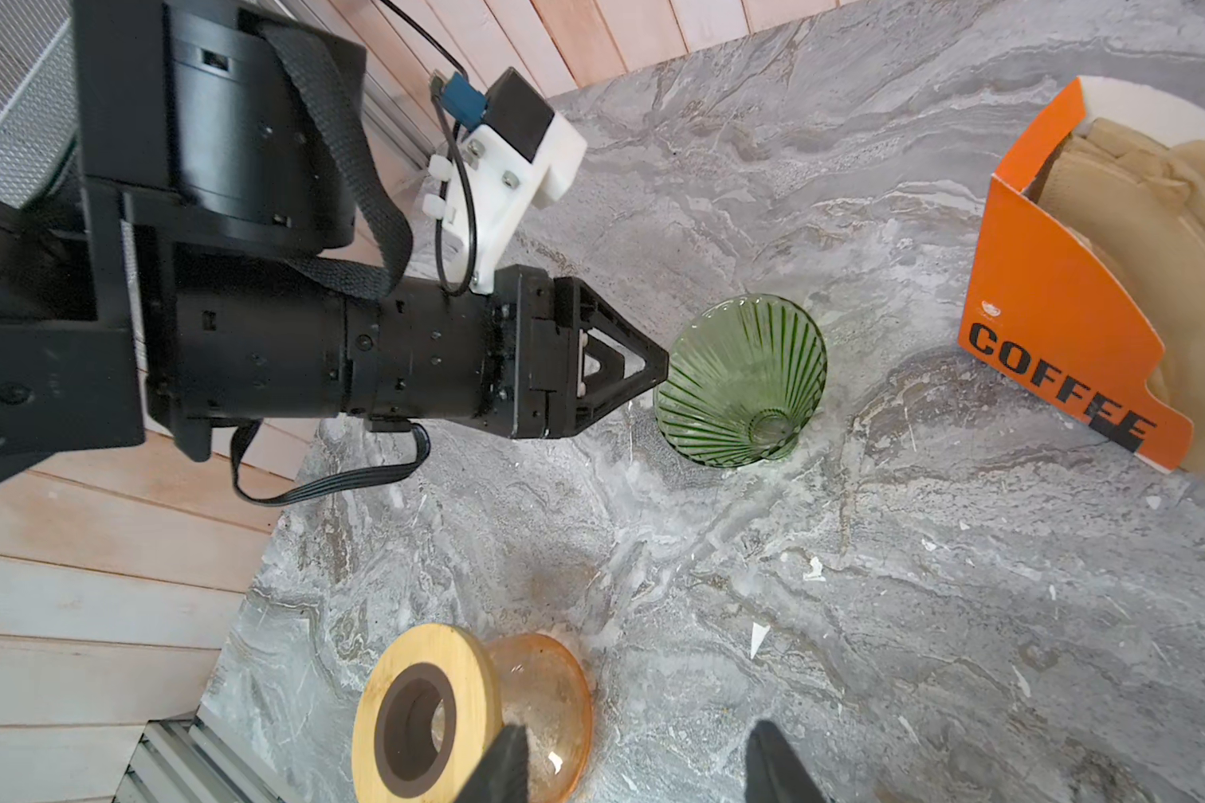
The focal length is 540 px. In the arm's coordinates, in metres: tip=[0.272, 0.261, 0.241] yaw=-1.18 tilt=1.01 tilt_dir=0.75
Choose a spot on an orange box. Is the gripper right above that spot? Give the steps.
Orange box: pixel (1057, 325)
Where the gripper would land: (849, 730)
Offset right in the image ≈ 0.124 m
Offset up in the image ≈ 0.152 m
Image right, in the arm's axes = (cos(yaw), sin(yaw)) = (cos(-1.18), sin(-1.18)) = (0.381, -0.925)
Image up, in the arm's axes = (-sin(yaw), cos(yaw)) = (0.925, 0.381)
Move = offset right · image right + offset up · image up = 0.124 · (0.381, -0.925) + 0.152 · (0.925, 0.381) = (0.188, -0.057) m
Goal = tip + move = (0.272, 0.261) + (0.188, -0.057) = (0.460, 0.204) m
Distance to move = √(0.188² + (-0.057)²) = 0.196 m
Lined up (within 0.02 m)? 0.196 ≥ 0.02, so no
